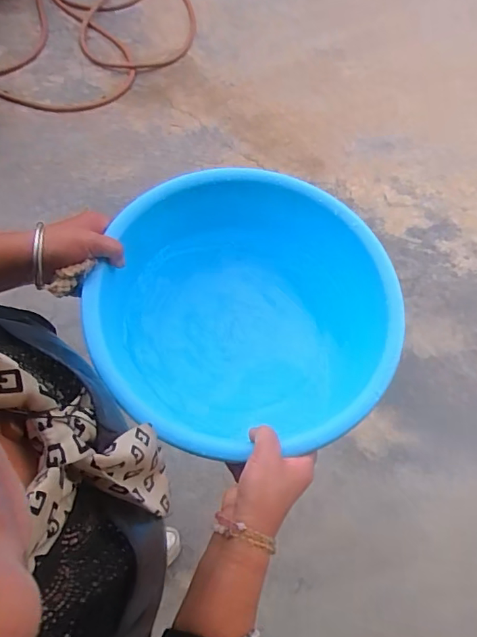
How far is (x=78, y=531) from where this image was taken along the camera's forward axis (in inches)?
11.20

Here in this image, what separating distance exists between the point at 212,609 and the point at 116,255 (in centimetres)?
36.0

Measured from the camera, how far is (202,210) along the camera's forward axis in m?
0.65

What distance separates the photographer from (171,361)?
680 mm

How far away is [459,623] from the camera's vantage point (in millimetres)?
1249

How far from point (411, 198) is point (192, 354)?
165.4cm

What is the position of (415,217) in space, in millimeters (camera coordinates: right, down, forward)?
(702, -401, 2012)

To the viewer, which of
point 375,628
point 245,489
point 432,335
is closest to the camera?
point 245,489

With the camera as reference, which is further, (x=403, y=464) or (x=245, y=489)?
(x=403, y=464)

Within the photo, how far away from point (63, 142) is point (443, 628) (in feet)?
6.80

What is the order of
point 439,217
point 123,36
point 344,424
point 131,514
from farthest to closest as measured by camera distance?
point 123,36, point 439,217, point 344,424, point 131,514

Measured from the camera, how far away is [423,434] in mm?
1587

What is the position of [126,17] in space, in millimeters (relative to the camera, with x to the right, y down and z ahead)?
(-528, -1422, 2394)

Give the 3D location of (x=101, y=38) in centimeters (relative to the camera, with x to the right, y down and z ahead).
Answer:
(-64.0, -130.3, 235.7)

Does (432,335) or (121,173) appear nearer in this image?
(432,335)

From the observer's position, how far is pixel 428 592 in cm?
128.6

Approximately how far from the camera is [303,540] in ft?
4.49

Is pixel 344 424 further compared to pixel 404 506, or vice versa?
pixel 404 506

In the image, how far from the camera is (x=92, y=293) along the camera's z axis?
0.56 m

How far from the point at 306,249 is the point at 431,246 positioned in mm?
1465

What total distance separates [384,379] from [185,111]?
196.8 centimetres

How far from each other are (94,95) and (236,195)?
5.933 ft

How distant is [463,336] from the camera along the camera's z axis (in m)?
1.77
